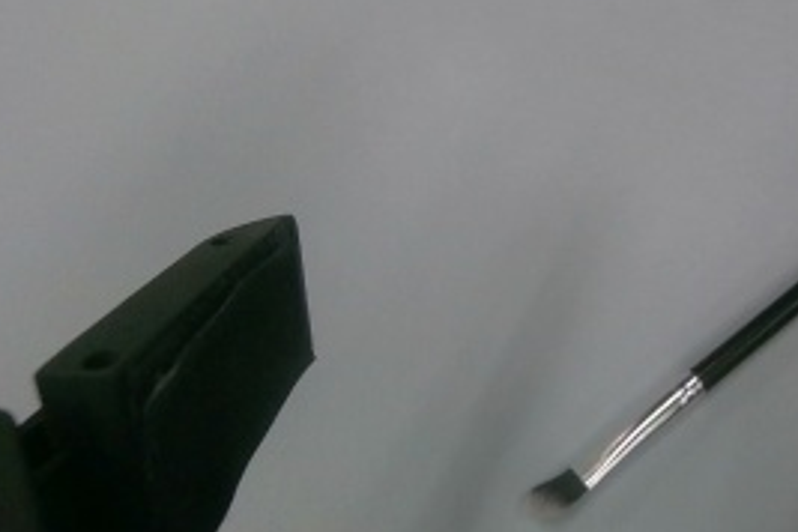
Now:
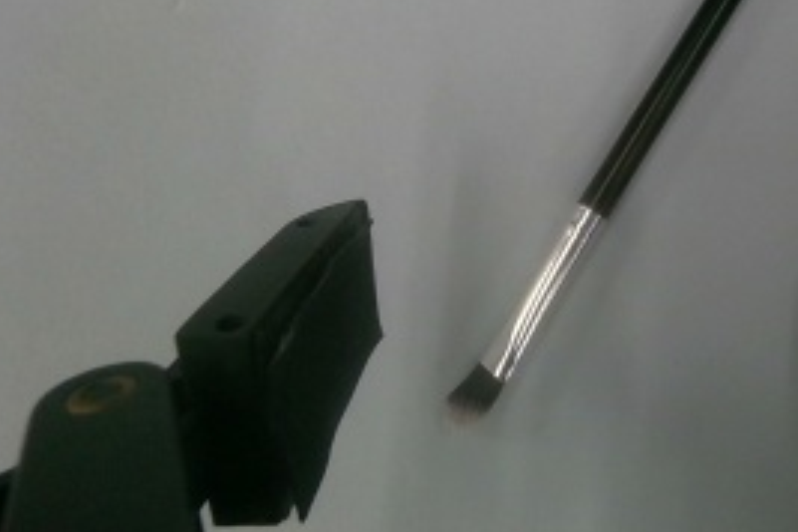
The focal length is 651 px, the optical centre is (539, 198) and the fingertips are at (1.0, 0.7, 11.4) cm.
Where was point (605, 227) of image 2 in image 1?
[705, 396]
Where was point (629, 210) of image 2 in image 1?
[732, 389]
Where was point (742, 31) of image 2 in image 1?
out of view
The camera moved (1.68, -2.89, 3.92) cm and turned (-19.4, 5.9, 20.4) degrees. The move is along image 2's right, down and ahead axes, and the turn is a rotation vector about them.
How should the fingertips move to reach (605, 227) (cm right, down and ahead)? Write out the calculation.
Match in image 1: (705, 396)
Lens distortion: small
With the camera's turn undone = (705, 396) rotated by (19.4, -5.9, -20.4) degrees = (649, 118)
Disparity in y = 118 - 227 = -109 px
Pixels from centre = 118 - 198 = -80 px
Depth = (focal length * move down - pixels from centre * move ahead) / disparity = (651 * (-2.89) - (-80) * 3.92) / (-109) = (-1881.39 - (-313.6)) / (-109) = -1567.79 / (-109) = 14.4 cm
Right of the camera = (x - centre x) * depth / focal length = (605 - 539) * 14.4 / 651 = 1.5 cm
Down from the camera = (y - centre y) * depth / focal length = (227 - 198) * 14.4 / 651 = 0.6 cm
Offset = (right, down, depth) - fingertips = (1.5, 0.6, 14.4) - (1.0, 0.7, 11.4) = (0.5, -0.1, 3.0) cm
Between the fingers? no
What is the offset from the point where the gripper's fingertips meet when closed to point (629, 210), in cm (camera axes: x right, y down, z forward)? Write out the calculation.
Match in image 1: (732, 389)
Lens distortion: small
With the camera's turn undone = (732, 389) rotated by (19.4, -5.9, -20.4) degrees = (672, 103)
Disparity in y = 103 - 210 = -107 px
Pixels from centre = 103 - 198 = -95 px
Depth = (focal length * move down - pixels from centre * move ahead) / disparity = (651 * (-2.89) - (-95) * 3.92) / (-107) = (-1881.39 - (-372.4)) / (-107) = -1508.99 / (-107) = 14.1 cm
Right of the camera = (x - centre x) * depth / focal length = (629 - 539) * 14.1 / 651 = 1.9 cm
Down from the camera = (y - centre y) * depth / focal length = (210 - 198) * 14.1 / 651 = 0.3 cm
Offset = (right, down, depth) - fingertips = (1.9, 0.3, 14.1) - (1.0, 0.7, 11.4) = (0.9, -0.4, 2.7) cm
Between the fingers? no
